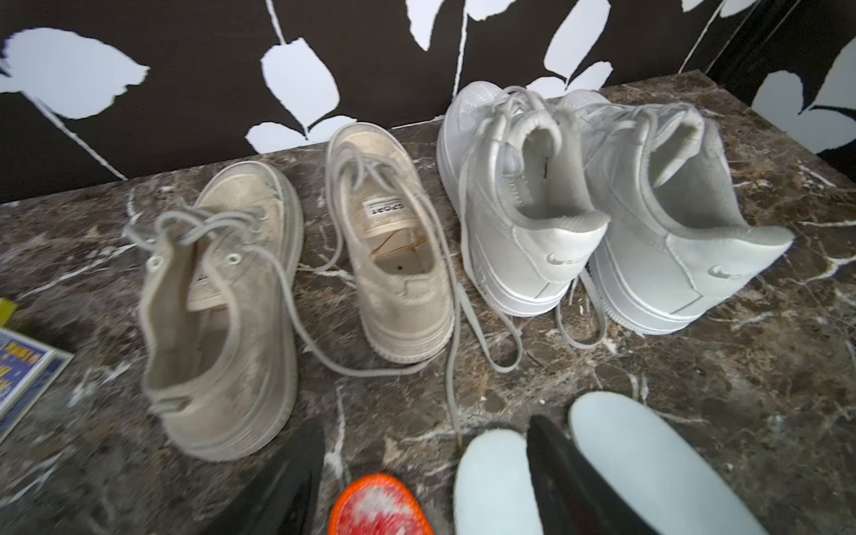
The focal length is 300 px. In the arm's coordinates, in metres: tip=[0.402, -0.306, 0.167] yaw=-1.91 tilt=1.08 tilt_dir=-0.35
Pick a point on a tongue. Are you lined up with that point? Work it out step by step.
Tongue: pixel (682, 121)
Going straight down, the gripper lands at: (415, 460)
Error right in the image ≈ 0.189 m
Error up in the image ≈ 0.185 m
Image right, in the arm's axes = (cos(yaw), sin(yaw)) = (cos(-1.91), sin(-1.91)) = (-0.333, -0.943)
Image up, in the arm's axes = (-sin(yaw), cos(yaw)) = (0.943, -0.333)
Move = error right × image right + error up × image up = 0.189 × (-0.333, -0.943) + 0.185 × (0.943, -0.333) = (0.112, -0.240) m
Goal = tip + move = (0.402, -0.306) + (0.112, -0.240) = (0.514, -0.546) m
Length of the move = √(0.112² + (-0.240)²) = 0.265 m
Lined up (within 0.02 m)? 0.265 ≥ 0.02, so no
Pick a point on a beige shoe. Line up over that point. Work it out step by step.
Beige shoe: pixel (221, 368)
Going straight down, the gripper lands at: (415, 460)
Error right in the image ≈ -0.112 m
Error up in the image ≈ 0.038 m
Image right, in the arm's axes = (cos(yaw), sin(yaw)) = (cos(-1.91), sin(-1.91)) = (-0.333, -0.943)
Image up, in the arm's axes = (-sin(yaw), cos(yaw)) = (0.943, -0.333)
Move = error right × image right + error up × image up = -0.112 × (-0.333, -0.943) + 0.038 × (0.943, -0.333) = (0.073, 0.093) m
Goal = tip + move = (0.402, -0.306) + (0.073, 0.093) = (0.475, -0.213) m
Length of the move = √(0.073² + 0.093²) = 0.118 m
Lined up to begin with (within 0.02 m)? 0.118 ≥ 0.02, so no
